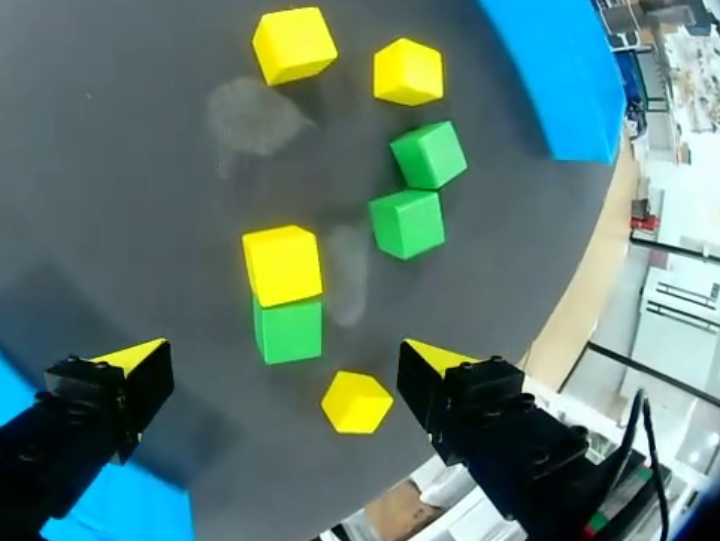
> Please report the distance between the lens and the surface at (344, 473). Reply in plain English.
The surface at (344, 473) appears at a camera distance of 23 cm.
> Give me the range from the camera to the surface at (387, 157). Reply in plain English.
The surface at (387, 157) is at a depth of 18 cm.
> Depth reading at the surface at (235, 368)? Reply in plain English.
From the viewpoint of this photo, the surface at (235, 368) is 17 cm away.
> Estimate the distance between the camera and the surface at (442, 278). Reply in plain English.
The surface at (442, 278) has a depth from the camera of 22 cm.
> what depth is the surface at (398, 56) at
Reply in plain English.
The camera sees the surface at (398, 56) at a depth of 14 cm.
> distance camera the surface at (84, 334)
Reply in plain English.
In this image, the depth of the surface at (84, 334) is roughly 12 cm.
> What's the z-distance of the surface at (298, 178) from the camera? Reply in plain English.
The camera sees the surface at (298, 178) at a depth of 16 cm.
